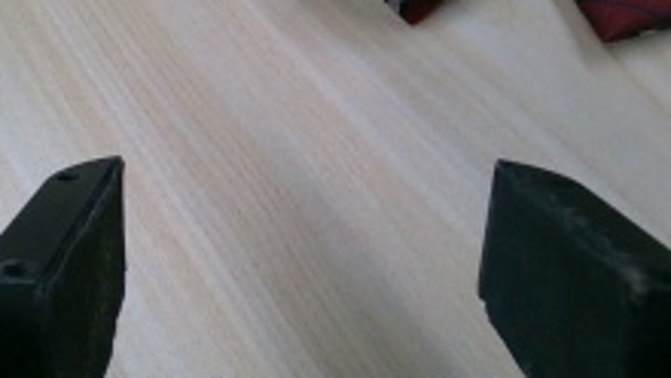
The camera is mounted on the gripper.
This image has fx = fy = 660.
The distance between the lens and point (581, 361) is 3.3in.
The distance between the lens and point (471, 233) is 6.5in.
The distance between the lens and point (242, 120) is 6.8in.
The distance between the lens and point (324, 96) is 6.9in.
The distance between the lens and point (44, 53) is 7.1in.
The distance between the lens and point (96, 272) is 3.3in.
